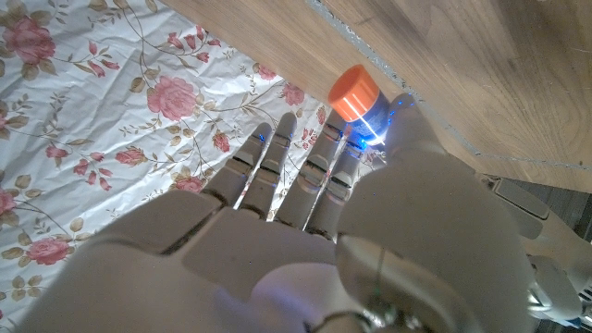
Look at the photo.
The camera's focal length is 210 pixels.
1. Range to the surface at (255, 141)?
Around 0.136 metres
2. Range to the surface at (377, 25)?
Around 0.239 metres
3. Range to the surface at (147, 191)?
Around 0.421 metres
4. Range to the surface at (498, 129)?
Around 0.366 metres
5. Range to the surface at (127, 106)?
Around 0.379 metres
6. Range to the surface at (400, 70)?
Around 0.305 metres
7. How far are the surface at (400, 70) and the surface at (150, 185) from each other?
Around 0.494 metres
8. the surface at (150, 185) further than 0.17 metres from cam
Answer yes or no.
Yes
